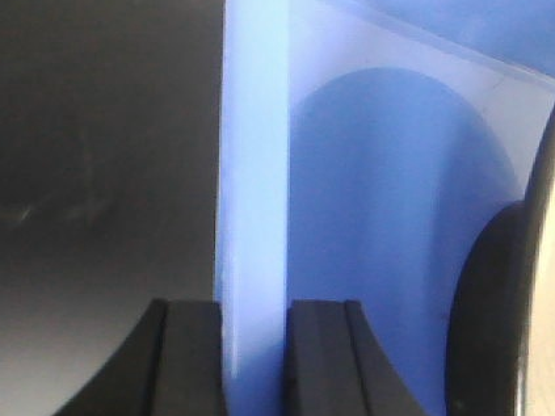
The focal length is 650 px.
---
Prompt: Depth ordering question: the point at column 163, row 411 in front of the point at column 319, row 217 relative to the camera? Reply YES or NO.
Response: YES

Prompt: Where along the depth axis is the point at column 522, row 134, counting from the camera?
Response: about 25.6 cm

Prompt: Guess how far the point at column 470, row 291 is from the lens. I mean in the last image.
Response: about 21.4 cm

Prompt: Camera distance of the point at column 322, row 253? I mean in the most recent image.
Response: about 20.2 cm

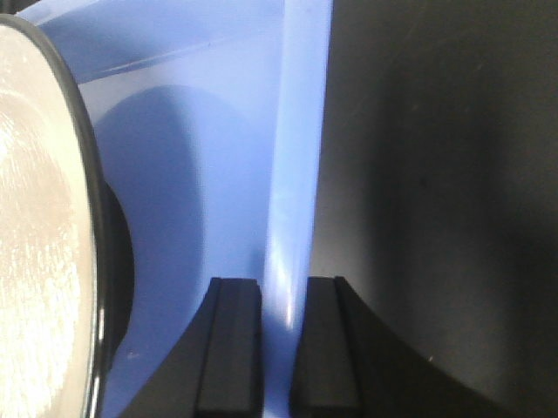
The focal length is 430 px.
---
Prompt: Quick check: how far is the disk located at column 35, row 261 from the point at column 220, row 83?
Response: about 9.9 cm

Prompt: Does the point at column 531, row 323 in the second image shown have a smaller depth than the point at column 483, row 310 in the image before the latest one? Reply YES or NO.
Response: NO

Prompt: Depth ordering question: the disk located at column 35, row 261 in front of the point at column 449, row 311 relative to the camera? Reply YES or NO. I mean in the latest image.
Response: YES

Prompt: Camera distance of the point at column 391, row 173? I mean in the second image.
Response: about 34.8 cm

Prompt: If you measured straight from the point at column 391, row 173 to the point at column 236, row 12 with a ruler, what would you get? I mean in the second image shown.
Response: about 22.7 cm

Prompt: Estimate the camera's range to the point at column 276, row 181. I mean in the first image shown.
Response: about 11.6 cm

